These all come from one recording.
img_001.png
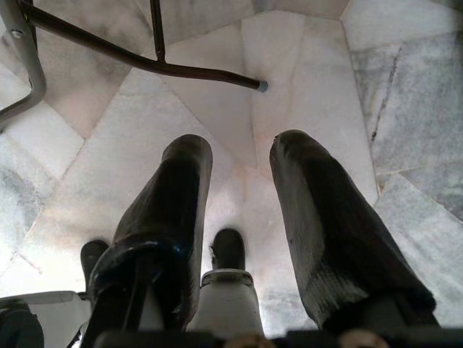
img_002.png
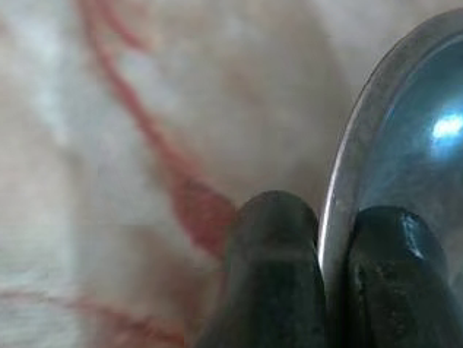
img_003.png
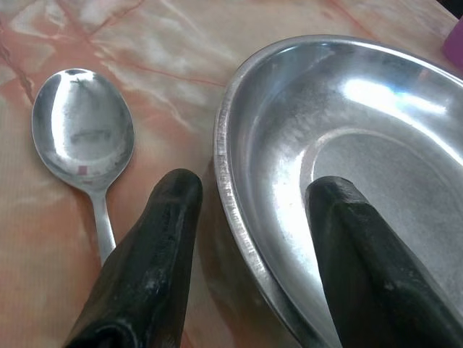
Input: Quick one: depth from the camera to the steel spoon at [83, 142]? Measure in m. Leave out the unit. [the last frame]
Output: 0.114
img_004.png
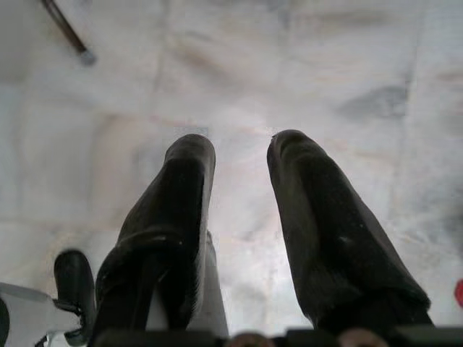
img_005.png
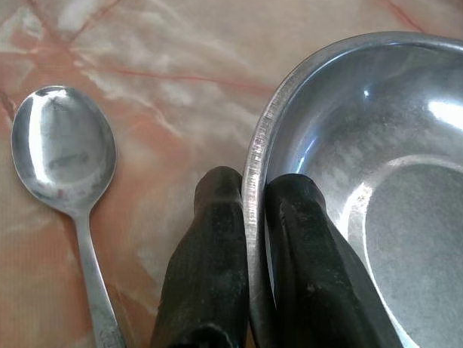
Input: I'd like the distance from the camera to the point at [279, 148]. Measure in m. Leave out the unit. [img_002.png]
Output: 0.150
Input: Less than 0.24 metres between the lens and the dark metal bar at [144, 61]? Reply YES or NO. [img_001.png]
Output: NO.
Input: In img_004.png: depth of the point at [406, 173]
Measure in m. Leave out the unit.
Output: 0.723
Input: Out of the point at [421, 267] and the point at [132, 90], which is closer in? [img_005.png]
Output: point at [421, 267]
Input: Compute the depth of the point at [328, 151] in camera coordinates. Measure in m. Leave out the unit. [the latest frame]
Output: 0.137
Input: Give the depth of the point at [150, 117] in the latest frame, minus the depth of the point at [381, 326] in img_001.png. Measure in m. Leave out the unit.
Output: 0.086
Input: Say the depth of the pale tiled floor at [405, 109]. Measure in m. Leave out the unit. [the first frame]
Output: 0.677
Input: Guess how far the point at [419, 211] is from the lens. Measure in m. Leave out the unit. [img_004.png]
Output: 0.726
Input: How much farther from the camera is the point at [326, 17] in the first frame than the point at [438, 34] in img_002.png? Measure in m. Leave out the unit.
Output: 0.555
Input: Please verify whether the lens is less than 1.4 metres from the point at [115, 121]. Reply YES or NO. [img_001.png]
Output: YES.
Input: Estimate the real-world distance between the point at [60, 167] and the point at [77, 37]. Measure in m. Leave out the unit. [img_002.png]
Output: 0.034
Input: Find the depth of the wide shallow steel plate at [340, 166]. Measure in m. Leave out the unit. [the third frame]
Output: 0.155
